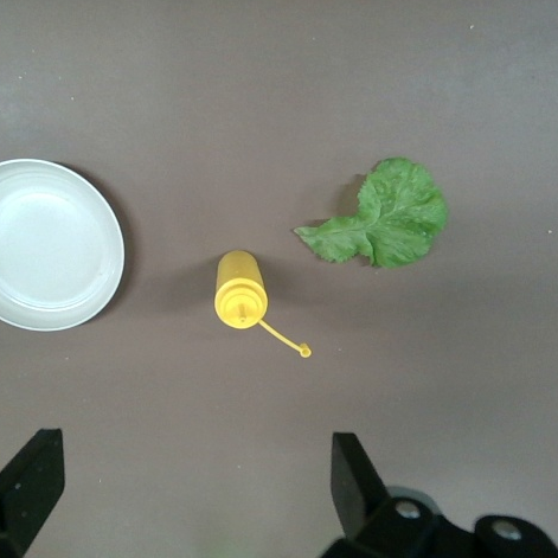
What left/right and up/down correction puts the beige plate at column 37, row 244 dead ahead of the jaws?
Answer:
left: 21.2 centimeters and up: 5.3 centimeters
How far does the hand need to go straight ahead to be even with the green lettuce leaf?
Answer:
36.7 centimeters
Is the yellow squeeze bottle on the gripper's line, within 1 centimeter?
Answer:
no
side-to-side offset of the green lettuce leaf from fingertips
Answer:
right: 18.8 centimeters
Find the depth of the yellow squeeze bottle.
Answer:
40.5 centimeters
